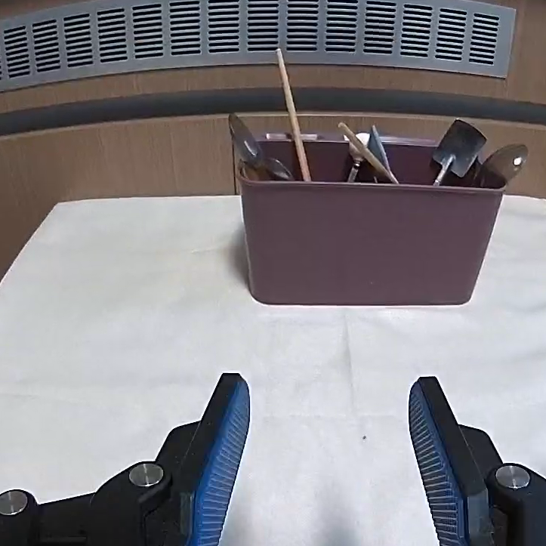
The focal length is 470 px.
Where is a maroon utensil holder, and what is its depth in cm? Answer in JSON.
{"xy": [322, 242], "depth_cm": 31.9}
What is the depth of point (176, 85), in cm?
41.7
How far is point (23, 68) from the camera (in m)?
0.38
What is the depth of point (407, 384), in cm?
29.2
